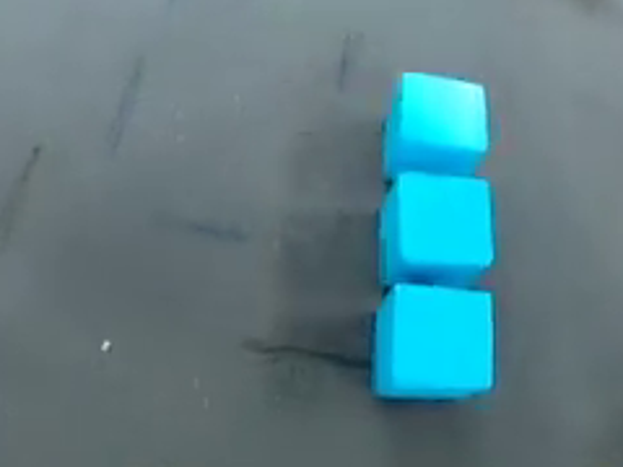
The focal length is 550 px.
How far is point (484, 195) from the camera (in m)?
0.176
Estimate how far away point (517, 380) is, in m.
0.192
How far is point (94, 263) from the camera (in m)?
0.175
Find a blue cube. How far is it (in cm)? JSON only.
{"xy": [434, 333], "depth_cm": 16.0}
